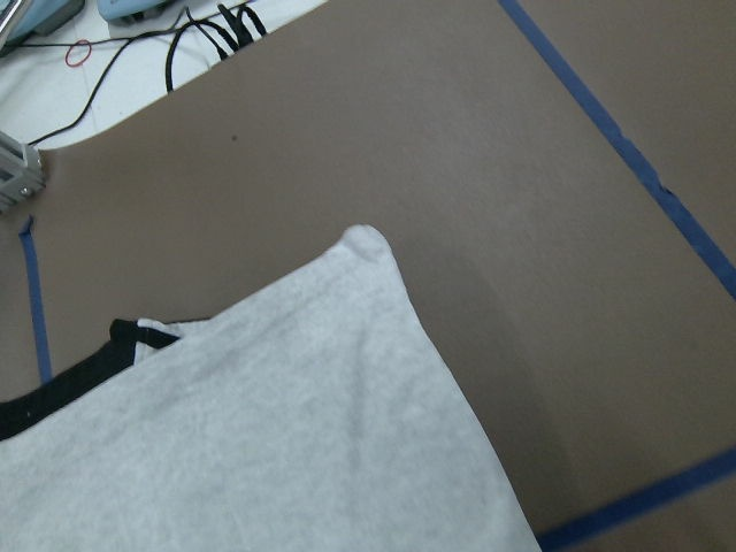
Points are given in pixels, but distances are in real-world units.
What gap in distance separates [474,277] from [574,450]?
0.339 feet

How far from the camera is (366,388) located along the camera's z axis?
0.292 m

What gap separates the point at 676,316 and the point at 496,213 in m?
0.109

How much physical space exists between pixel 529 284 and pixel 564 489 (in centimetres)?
10.5

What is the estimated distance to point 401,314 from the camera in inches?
11.40

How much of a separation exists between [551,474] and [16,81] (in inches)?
30.12

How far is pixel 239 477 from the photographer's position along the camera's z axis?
0.300m

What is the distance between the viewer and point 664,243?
28.2 cm

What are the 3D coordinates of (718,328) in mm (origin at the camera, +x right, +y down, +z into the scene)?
(172, 27, 261)

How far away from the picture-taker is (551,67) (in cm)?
34.0

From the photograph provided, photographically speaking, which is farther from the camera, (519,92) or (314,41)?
(314,41)

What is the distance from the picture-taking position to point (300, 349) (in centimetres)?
31.4

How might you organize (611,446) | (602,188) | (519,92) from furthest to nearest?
(519,92) → (602,188) → (611,446)

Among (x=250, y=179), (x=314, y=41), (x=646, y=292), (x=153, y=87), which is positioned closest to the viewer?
(x=646, y=292)

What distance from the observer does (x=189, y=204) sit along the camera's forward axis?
0.383 m

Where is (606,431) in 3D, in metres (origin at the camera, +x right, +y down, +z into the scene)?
(0.115, 0.077, 0.258)

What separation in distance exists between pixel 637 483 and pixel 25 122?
72.7 cm

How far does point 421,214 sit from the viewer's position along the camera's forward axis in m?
0.328

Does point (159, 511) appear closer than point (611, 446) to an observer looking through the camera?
No

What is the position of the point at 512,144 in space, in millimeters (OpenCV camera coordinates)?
(88, -80, 329)

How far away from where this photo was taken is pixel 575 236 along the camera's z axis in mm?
297

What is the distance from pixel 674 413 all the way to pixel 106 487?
31.9 centimetres

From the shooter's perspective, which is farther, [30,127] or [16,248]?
[30,127]
